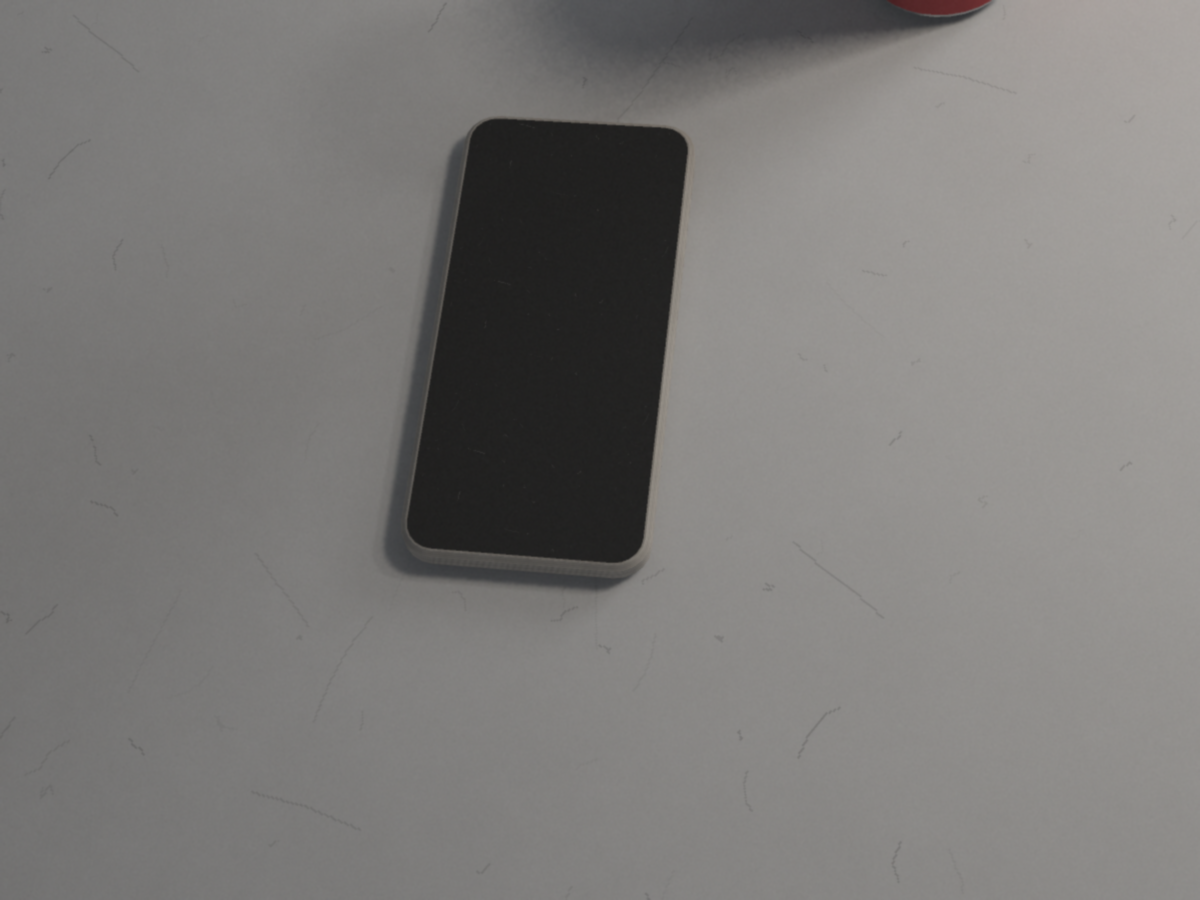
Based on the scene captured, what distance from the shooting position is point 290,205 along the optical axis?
64.8 cm

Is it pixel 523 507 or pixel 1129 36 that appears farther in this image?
pixel 1129 36

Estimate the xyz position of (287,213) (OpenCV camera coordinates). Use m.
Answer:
(-0.097, -0.073, 0.647)

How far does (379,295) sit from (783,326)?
0.401 ft

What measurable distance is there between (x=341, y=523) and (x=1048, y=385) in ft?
0.682

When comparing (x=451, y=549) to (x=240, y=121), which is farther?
(x=240, y=121)

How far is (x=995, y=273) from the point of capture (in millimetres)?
620

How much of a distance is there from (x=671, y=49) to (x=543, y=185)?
0.067 m

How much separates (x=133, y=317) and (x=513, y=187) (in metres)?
0.122

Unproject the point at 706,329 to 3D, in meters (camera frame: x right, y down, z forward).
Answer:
(0.032, -0.036, 0.619)

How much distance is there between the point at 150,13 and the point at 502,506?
0.719 feet

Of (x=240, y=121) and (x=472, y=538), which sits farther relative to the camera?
(x=240, y=121)

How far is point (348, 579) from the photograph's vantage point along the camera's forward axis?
59.4 centimetres

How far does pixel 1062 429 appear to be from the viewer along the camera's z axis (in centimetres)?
59.7

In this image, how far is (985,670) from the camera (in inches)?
22.39

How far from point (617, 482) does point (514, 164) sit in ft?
0.367

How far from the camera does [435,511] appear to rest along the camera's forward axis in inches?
23.30

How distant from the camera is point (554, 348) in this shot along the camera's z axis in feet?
2.004

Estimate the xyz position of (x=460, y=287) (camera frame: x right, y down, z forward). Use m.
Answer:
(-0.042, -0.048, 0.622)

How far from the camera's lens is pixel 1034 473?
1.942 feet

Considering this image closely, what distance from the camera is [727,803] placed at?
55.8 centimetres
